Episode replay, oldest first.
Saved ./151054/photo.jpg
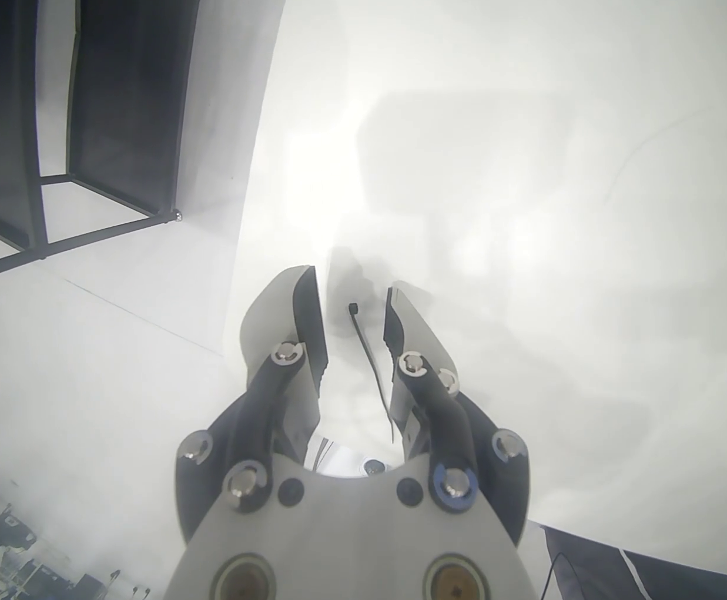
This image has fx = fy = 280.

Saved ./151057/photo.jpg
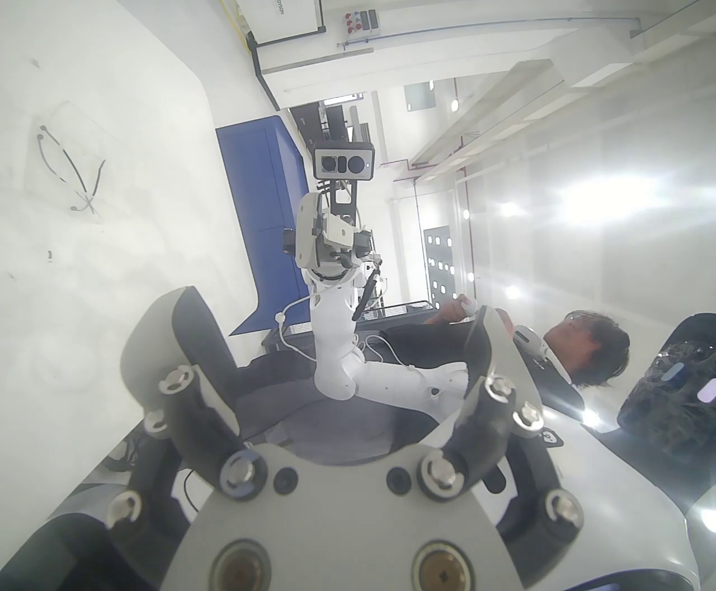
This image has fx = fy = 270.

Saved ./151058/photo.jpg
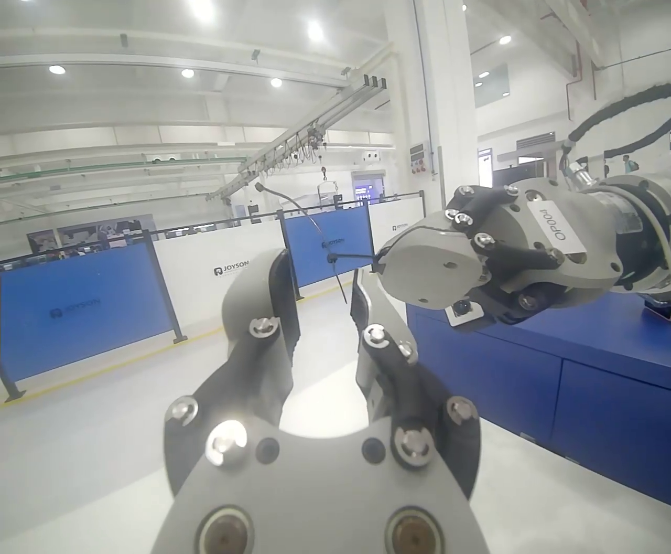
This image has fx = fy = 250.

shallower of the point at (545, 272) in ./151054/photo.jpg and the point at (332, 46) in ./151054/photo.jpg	the point at (332, 46) in ./151054/photo.jpg
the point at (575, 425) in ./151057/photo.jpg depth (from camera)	328 mm
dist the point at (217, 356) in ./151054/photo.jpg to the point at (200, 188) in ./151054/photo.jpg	632 mm
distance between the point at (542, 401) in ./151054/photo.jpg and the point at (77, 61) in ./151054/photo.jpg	1263 mm
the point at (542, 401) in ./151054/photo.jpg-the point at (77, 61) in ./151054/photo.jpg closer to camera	the point at (542, 401) in ./151054/photo.jpg
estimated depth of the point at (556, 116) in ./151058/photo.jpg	4563 mm
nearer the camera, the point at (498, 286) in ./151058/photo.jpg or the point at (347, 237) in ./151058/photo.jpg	the point at (498, 286) in ./151058/photo.jpg
